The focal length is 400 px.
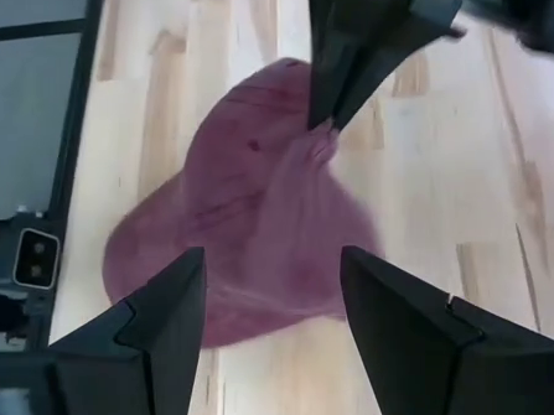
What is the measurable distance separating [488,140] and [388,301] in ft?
0.978

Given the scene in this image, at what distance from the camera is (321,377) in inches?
11.40

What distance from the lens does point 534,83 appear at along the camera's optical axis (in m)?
0.344

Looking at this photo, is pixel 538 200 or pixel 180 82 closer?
pixel 538 200

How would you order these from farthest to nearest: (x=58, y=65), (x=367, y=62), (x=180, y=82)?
(x=58, y=65) > (x=180, y=82) > (x=367, y=62)

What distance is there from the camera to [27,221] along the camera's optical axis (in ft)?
0.984

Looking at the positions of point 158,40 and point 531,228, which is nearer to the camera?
point 531,228

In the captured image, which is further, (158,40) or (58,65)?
(58,65)

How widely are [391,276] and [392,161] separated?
0.260 m

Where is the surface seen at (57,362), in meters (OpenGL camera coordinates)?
(-0.019, -0.013, -0.034)

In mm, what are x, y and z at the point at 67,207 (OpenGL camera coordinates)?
(-186, 0, -343)

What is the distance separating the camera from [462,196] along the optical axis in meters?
0.321

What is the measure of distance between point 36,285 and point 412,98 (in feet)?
1.115

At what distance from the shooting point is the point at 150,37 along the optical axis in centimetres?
39.5

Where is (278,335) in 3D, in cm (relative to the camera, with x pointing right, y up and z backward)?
(0.0, -9.4, -30.0)

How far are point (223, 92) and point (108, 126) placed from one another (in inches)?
4.48

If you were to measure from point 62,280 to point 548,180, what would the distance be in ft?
1.286

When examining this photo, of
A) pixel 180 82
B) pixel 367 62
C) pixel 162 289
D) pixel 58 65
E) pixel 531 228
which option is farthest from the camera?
pixel 58 65

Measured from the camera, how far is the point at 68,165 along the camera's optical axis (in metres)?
0.357

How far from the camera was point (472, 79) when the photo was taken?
350 mm

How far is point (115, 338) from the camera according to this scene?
0.059 meters

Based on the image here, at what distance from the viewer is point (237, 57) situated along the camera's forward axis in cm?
37.8

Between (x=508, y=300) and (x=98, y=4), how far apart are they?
1.544 ft
